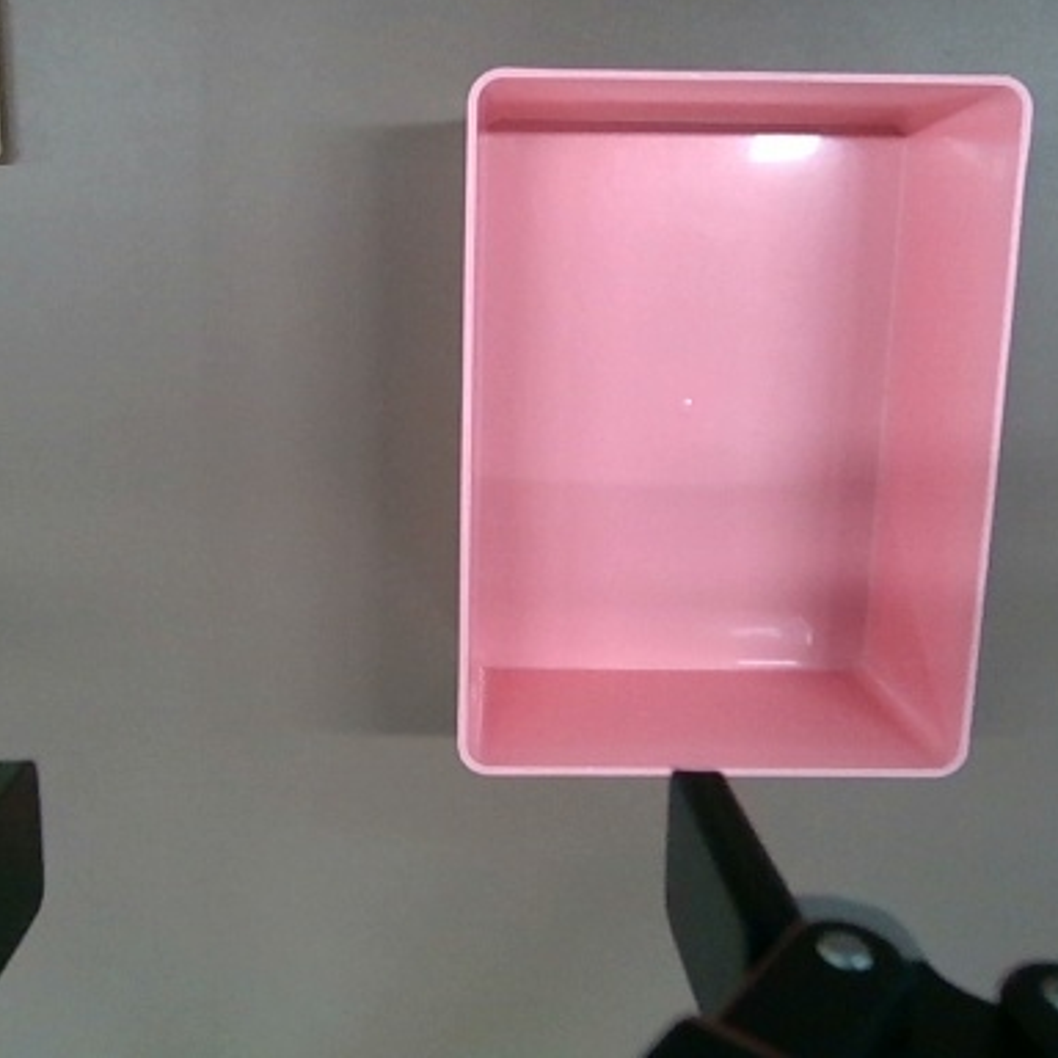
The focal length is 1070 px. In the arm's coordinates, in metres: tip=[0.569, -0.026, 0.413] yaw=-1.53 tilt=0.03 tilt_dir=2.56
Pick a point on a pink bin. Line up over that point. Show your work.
Pink bin: at (706, 425)
Where the gripper would land: (418, 406)
Error right in the image ~ 0.157 m
Error up in the image ~ -0.012 m
Image right, in the arm's axes = (cos(yaw), sin(yaw)) = (cos(-1.53), sin(-1.53)) = (0.041, -0.999)
Image up, in the arm's axes = (-sin(yaw), cos(yaw)) = (0.999, 0.041)
Move = error right * image right + error up * image up = 0.157 * (0.041, -0.999) + (-0.012) * (0.999, 0.041) = (-0.006, -0.157) m
New position = tip + move = (0.569, -0.026) + (-0.006, -0.157) = (0.563, -0.183) m
Distance to move = sqrt((-0.006)**2 + (-0.157)**2) = 0.157 m
Lined up to begin with (within 0.02 m)? 0.157 >= 0.02, so no
